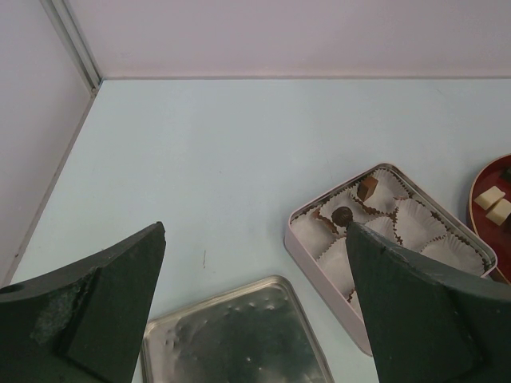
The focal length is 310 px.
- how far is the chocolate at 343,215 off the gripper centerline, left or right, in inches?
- Right 4.6in.
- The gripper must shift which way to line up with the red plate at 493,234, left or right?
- Right.
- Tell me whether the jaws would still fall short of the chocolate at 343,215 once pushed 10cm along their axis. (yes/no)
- Yes.
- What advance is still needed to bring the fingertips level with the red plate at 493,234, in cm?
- About 14.1cm.
